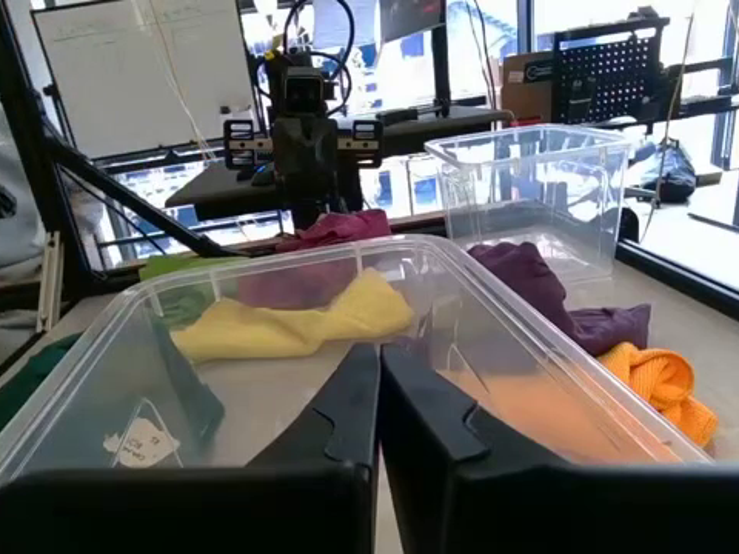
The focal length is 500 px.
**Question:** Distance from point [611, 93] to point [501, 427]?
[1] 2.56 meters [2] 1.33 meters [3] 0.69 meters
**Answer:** 1

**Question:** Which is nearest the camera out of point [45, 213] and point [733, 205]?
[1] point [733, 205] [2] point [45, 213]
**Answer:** 2

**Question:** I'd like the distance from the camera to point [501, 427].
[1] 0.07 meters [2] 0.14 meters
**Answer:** 1

